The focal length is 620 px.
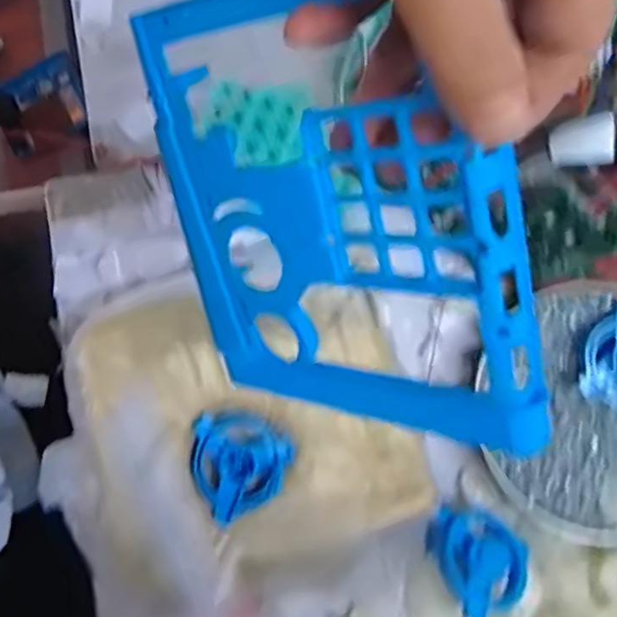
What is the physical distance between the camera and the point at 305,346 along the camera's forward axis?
245 millimetres

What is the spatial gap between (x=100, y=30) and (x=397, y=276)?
0.873 ft

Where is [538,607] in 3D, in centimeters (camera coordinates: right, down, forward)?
(12.4, 15.7, 41.3)

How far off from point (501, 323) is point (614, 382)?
0.248m

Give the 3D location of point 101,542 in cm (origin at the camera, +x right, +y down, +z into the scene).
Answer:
(-11.5, 12.0, 35.7)

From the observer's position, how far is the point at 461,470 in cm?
41.6

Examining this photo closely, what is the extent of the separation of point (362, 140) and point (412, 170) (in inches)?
0.71

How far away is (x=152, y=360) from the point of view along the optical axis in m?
0.361

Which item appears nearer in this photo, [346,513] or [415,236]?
[415,236]

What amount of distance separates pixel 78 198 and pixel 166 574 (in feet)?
0.717

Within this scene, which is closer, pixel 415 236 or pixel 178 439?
pixel 415 236

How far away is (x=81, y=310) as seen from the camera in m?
0.353

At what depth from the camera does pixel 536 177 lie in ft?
1.166

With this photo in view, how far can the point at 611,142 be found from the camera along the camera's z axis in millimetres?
320

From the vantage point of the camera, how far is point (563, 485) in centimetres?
40.8

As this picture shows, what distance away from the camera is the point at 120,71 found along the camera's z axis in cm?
34.9

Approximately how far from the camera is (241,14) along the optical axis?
0.606 feet

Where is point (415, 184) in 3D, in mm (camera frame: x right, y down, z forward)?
(31, -39, 187)

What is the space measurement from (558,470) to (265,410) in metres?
0.174

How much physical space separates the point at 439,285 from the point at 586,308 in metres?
0.243

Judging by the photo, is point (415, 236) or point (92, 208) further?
point (92, 208)
